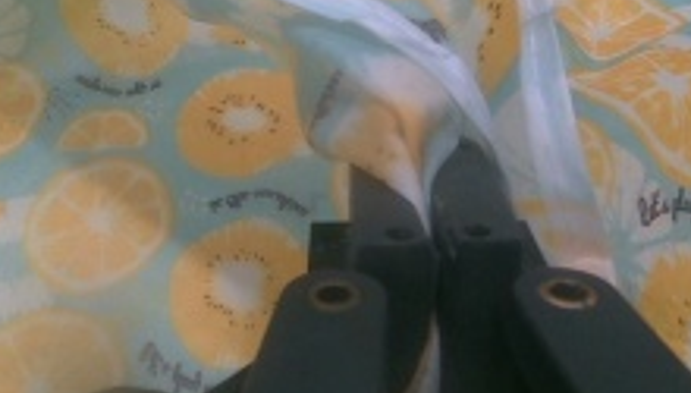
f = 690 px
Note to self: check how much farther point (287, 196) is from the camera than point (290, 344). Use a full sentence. The depth gap between point (290, 344) and the farther point (287, 196) is 153 mm.
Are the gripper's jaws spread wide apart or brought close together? The jaws are brought close together.
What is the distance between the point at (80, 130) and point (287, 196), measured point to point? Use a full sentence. The actual distance between the point at (80, 130) and point (287, 196) is close to 78 mm.
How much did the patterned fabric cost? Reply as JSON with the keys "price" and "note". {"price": null, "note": "The photo doesn't show what the fabric cost, so I can't tell."}
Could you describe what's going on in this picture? A dark two-jawed gripper reaches in from the bottom of the view and seems to be pinching a fold of thin, pale material. Around and behind it is a light blue-green surface printed with orange and yellow fruit slices and bits of dark lettering. The picture is rather blurry.
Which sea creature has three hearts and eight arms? An octopus.
